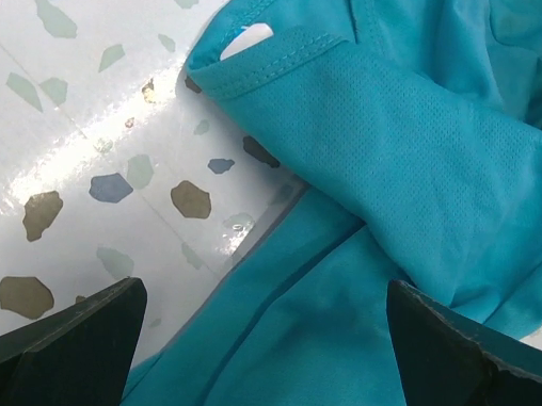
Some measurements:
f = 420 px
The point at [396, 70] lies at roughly 7 inches from the camera.
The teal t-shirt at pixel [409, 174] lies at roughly 6 inches from the camera.
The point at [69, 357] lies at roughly 4 inches from the camera.
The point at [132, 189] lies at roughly 7 inches from the camera.
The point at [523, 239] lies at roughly 7 inches from the camera.
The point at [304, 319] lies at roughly 7 inches from the camera.
